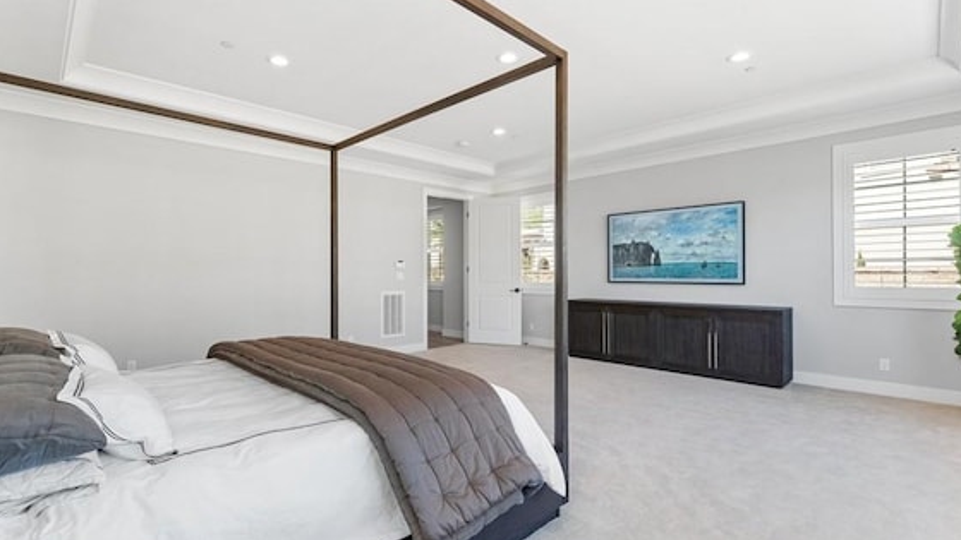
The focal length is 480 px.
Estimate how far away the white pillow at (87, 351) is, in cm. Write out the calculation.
Edges: (48, 331), (118, 370)
Real size ≈ 37.7 cm
Size in the image = sqrt((118 - 48)^2 + (370 - 331)^2) = 80 px
Depth = focal length * real size / size in the image = 480 * 37.7 / 80 = 226.2 cm
